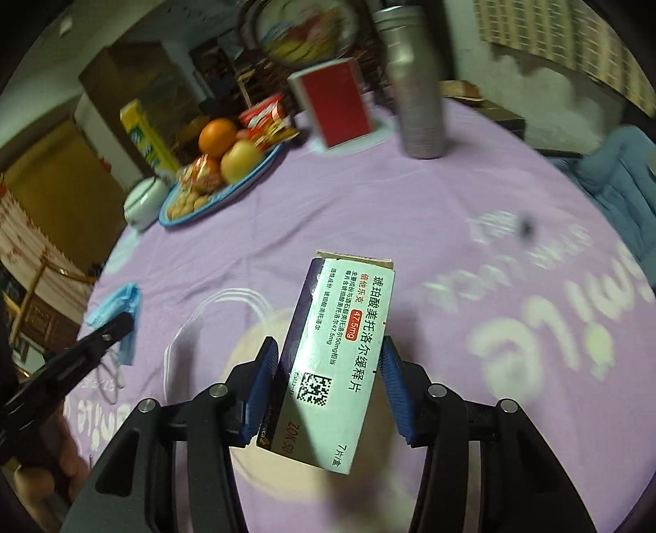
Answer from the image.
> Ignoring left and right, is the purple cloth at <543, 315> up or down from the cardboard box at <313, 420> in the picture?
Up.
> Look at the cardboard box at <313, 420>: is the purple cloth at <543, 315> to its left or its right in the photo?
Right.
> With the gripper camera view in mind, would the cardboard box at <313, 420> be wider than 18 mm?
Yes.
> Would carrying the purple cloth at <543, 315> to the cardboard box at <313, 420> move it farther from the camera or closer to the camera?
Closer.
